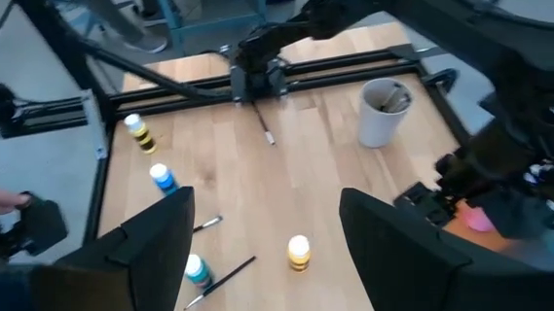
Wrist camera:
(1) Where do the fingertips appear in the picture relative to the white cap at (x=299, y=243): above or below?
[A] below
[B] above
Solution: B
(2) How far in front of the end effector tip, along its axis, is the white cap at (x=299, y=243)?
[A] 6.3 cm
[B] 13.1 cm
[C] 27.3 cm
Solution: C
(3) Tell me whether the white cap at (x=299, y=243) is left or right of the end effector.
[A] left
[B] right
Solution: B
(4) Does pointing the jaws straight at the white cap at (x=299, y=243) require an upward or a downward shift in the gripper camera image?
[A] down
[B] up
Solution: A
